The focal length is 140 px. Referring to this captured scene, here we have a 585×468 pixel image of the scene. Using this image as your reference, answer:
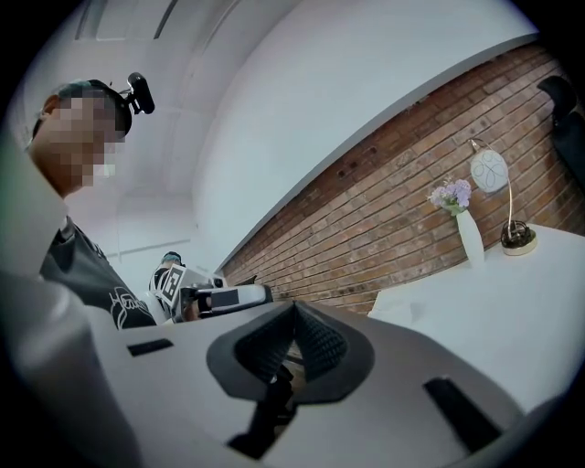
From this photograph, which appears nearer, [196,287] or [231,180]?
[196,287]

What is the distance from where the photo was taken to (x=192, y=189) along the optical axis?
2.361 m

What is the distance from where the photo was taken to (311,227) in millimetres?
856

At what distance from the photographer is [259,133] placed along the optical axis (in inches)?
33.07

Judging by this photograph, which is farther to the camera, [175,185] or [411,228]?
[175,185]

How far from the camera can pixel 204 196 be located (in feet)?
5.971

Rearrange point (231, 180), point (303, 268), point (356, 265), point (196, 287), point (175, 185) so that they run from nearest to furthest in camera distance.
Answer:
point (196, 287) < point (356, 265) < point (303, 268) < point (231, 180) < point (175, 185)

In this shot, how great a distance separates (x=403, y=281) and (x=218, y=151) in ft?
6.392

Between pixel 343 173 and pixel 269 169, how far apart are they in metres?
0.449

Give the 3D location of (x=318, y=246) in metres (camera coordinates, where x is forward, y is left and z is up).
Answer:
(0.839, -0.151, -0.081)

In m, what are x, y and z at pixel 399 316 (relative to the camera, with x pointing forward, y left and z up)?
(0.371, -0.372, -0.294)

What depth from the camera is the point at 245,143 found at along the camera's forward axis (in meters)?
0.961

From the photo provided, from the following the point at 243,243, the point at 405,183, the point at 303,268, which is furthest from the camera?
the point at 243,243

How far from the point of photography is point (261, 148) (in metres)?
0.840

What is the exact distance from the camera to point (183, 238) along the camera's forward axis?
82.01 inches

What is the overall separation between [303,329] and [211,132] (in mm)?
2243

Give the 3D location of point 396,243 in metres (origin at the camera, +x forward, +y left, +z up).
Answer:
(0.547, -0.467, -0.047)

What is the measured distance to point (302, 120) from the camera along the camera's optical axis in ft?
1.993

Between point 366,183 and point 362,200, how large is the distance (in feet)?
0.283

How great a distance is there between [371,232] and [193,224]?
111.89 inches

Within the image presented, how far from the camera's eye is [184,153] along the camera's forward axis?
1633 millimetres

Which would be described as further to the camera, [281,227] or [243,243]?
[243,243]

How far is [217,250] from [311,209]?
1501 millimetres
